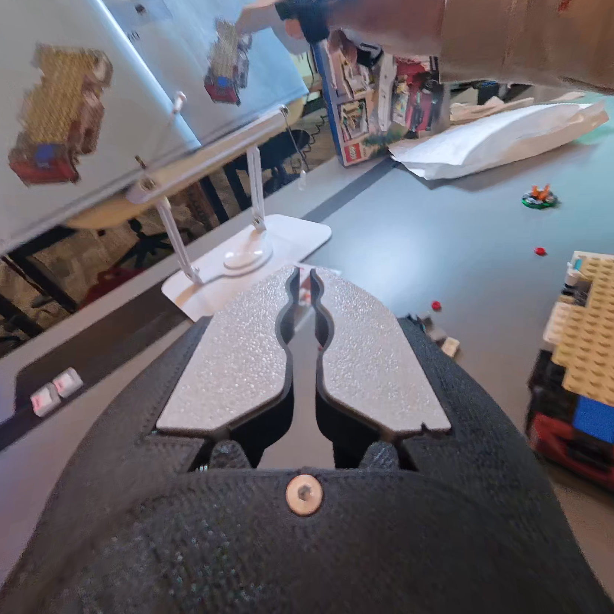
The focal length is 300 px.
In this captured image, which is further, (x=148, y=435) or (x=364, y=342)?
(x=364, y=342)

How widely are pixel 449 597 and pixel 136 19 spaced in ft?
1.27

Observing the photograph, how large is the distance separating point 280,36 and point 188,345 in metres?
0.34

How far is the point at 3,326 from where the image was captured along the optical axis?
2.11 metres

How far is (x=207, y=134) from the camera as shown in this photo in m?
0.28

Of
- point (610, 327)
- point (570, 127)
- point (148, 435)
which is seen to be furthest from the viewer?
point (570, 127)

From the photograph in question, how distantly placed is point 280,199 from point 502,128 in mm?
361

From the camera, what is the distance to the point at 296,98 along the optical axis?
1.171 feet

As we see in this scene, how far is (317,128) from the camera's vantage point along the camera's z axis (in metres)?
3.50

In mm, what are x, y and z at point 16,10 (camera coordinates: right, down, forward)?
(-193, -197, 187)

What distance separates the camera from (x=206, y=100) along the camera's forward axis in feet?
0.92

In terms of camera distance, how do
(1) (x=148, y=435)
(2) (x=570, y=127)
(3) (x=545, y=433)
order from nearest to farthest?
(1) (x=148, y=435) → (3) (x=545, y=433) → (2) (x=570, y=127)

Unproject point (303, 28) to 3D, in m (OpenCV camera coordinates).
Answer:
(-0.004, -0.256, 0.259)

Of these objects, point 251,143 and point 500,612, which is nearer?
point 500,612

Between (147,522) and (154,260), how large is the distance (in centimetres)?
251.1

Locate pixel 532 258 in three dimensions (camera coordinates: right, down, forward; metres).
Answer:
(0.214, -0.047, 0.284)

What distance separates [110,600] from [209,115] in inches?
13.28

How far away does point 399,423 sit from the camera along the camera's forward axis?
2.63 inches

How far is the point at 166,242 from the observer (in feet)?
7.49

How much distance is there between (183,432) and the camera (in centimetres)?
6.5

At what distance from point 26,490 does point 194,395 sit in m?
0.31

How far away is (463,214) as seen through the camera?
367mm

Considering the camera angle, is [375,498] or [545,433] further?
[545,433]
